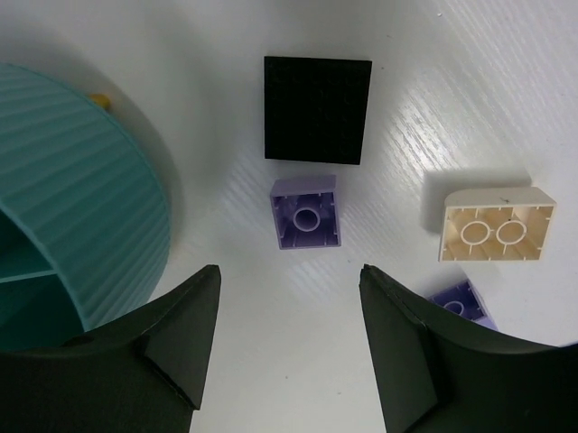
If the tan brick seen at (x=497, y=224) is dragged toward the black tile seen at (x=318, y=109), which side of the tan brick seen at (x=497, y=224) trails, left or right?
right
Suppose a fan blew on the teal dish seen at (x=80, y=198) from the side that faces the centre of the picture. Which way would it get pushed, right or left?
left
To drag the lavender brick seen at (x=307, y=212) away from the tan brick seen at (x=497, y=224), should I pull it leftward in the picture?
yes
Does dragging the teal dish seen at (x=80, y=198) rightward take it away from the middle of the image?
no
